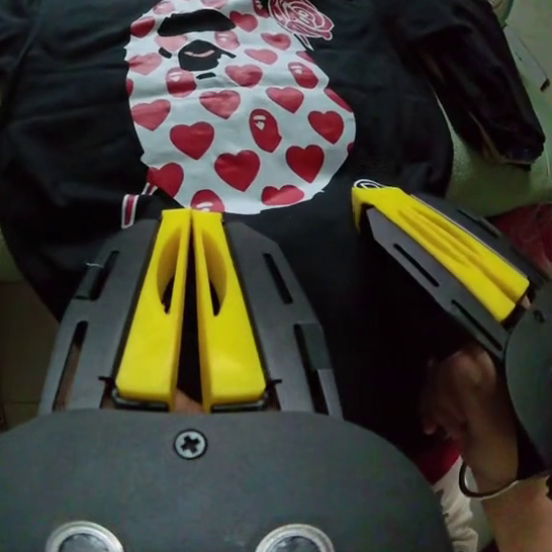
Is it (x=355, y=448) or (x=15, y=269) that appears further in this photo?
(x=15, y=269)

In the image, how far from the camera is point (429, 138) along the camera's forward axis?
0.30 meters

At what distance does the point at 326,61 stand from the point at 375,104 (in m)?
0.08

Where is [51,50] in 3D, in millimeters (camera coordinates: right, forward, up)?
(-224, 167, 237)

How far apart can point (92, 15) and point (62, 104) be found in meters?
0.15

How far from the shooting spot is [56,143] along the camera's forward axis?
0.17 m

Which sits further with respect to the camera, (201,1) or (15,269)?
(201,1)

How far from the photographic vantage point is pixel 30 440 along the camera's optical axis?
0.129 feet

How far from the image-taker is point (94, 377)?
5.8cm

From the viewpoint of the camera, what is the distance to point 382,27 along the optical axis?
0.30 metres

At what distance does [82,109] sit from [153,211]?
0.418ft

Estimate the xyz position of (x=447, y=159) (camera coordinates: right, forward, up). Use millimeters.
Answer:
(220, 306, 129)

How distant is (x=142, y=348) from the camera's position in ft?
0.22

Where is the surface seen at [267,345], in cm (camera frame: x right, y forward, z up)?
(-0.2, 7.8, -1.9)

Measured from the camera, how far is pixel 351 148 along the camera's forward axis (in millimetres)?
263

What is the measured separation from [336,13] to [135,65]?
0.30 meters

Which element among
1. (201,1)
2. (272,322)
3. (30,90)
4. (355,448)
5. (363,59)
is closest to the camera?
(355,448)

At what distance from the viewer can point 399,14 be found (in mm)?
283

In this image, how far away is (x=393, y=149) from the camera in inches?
11.08

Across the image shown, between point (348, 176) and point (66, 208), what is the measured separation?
0.850ft

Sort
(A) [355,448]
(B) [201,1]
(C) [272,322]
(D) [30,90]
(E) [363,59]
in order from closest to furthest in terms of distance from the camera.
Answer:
(A) [355,448] < (C) [272,322] < (D) [30,90] < (B) [201,1] < (E) [363,59]

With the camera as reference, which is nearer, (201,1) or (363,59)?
(201,1)

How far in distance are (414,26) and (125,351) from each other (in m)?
0.48
